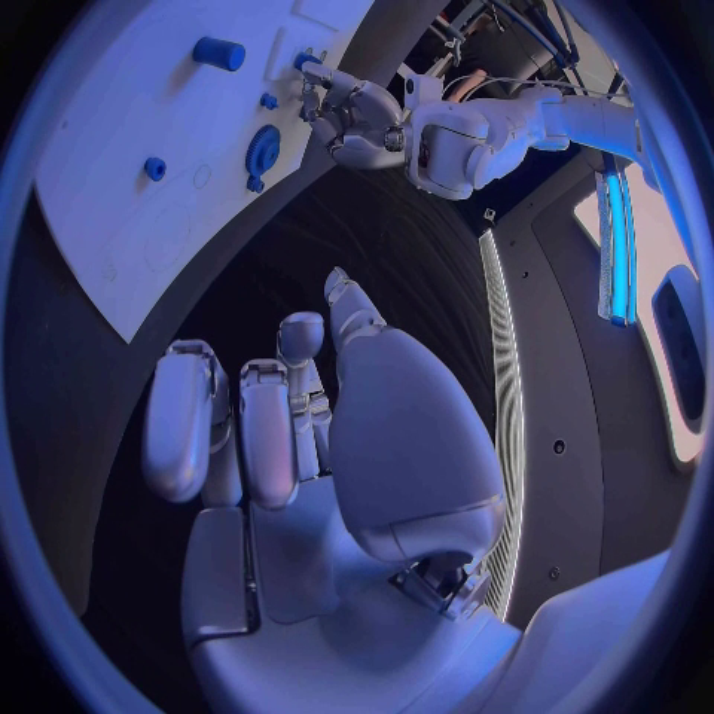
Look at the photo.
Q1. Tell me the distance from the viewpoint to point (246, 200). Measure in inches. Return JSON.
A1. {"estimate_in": 9.6}

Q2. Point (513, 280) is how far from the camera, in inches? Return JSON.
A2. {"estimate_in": 67.1}

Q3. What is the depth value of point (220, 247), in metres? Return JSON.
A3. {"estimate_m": 0.263}

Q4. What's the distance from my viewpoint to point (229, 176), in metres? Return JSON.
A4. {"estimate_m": 0.177}

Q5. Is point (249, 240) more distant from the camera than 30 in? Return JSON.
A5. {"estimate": false}

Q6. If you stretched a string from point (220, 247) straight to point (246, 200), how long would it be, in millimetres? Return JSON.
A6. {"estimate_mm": 74}

